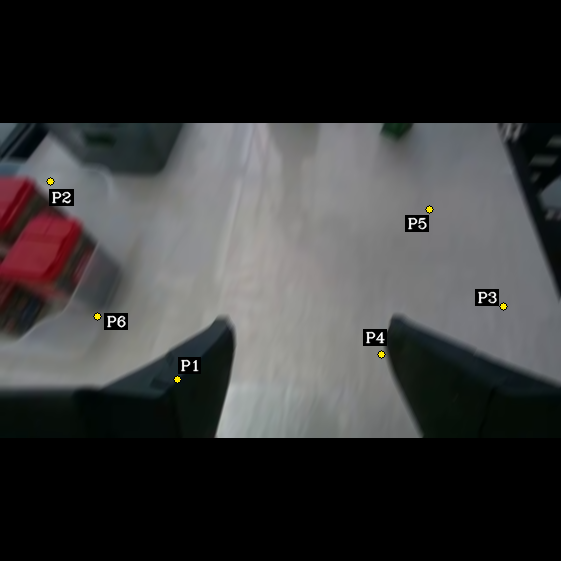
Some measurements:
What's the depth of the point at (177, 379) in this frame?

63mm

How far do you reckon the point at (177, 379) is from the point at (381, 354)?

261mm

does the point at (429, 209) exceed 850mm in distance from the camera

nope

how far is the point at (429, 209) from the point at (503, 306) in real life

147mm

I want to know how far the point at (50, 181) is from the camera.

393mm

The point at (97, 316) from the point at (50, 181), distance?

236mm

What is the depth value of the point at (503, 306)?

312mm

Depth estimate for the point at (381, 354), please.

287mm

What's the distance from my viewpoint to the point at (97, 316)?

302mm

